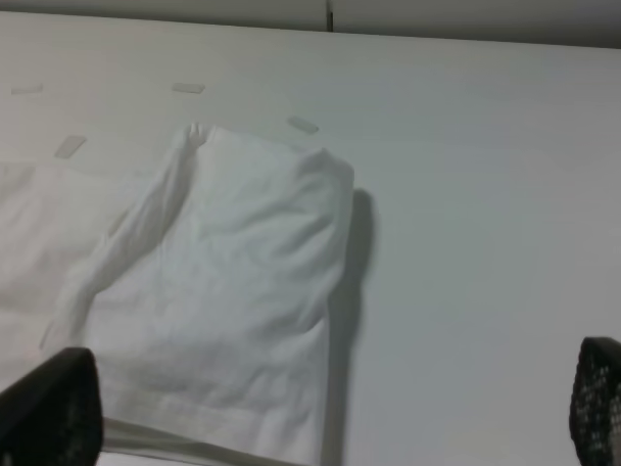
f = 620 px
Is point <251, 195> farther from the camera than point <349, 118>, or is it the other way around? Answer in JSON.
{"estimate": "point <349, 118>"}
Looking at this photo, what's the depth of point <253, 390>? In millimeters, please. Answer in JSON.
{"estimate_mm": 374}
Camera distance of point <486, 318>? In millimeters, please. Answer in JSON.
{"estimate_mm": 423}
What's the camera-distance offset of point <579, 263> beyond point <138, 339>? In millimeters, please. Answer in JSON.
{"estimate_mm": 78}
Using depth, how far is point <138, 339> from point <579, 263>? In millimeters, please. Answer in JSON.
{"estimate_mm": 312}
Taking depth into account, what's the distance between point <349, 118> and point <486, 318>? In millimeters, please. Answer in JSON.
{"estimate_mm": 246}
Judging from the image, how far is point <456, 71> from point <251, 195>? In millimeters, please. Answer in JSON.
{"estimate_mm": 303}
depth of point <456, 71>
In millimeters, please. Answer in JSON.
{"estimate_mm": 633}
